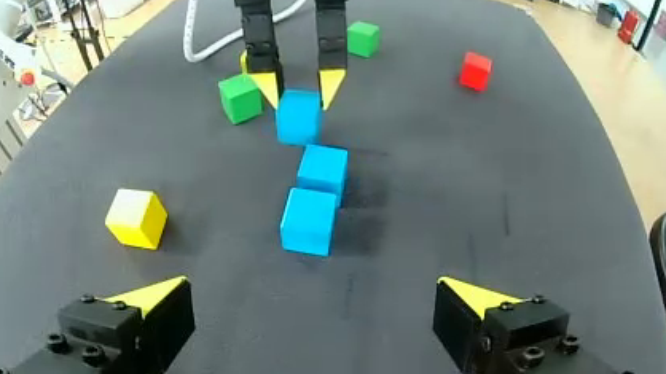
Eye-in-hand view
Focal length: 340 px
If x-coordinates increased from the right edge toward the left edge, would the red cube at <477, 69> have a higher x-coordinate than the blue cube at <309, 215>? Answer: no
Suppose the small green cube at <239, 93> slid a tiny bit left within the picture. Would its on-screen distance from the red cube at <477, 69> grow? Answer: yes
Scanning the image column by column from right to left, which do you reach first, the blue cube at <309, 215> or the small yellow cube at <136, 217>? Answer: the blue cube
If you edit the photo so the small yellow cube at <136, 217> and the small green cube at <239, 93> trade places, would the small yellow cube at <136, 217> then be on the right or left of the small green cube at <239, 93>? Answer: right
